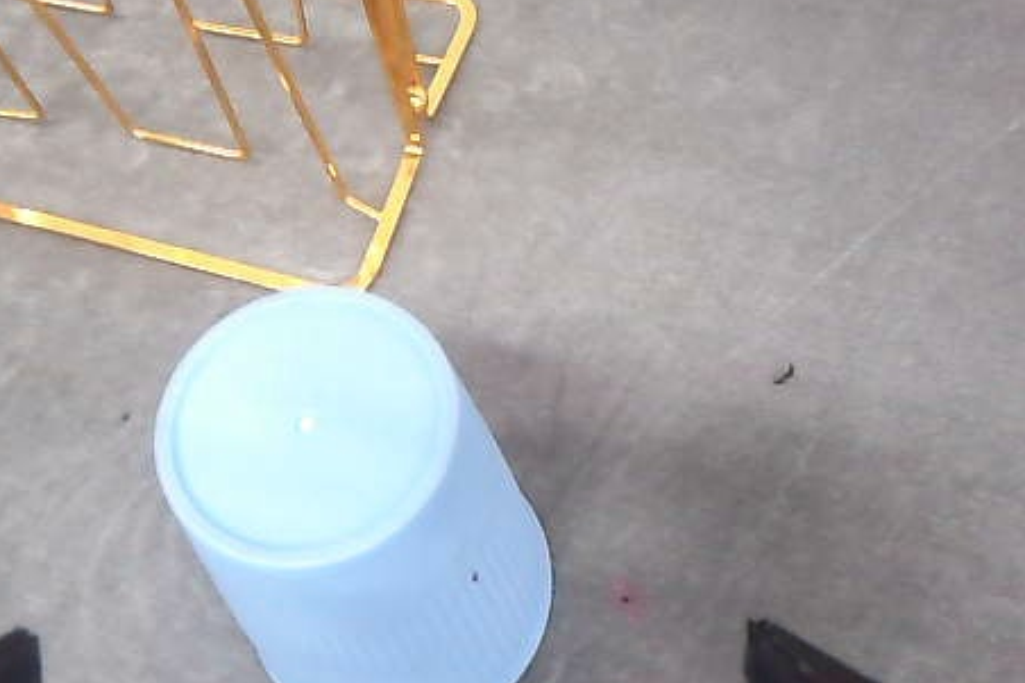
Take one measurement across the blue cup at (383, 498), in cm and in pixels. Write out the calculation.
Real size ~ 6.0 cm
Edge pixels: (220, 593), (490, 436)
Apparent size = sqrt((490 - 220)**2 + (593 - 436)**2) = 312 px
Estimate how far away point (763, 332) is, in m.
0.295
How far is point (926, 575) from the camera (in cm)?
26.0
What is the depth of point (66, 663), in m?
0.285
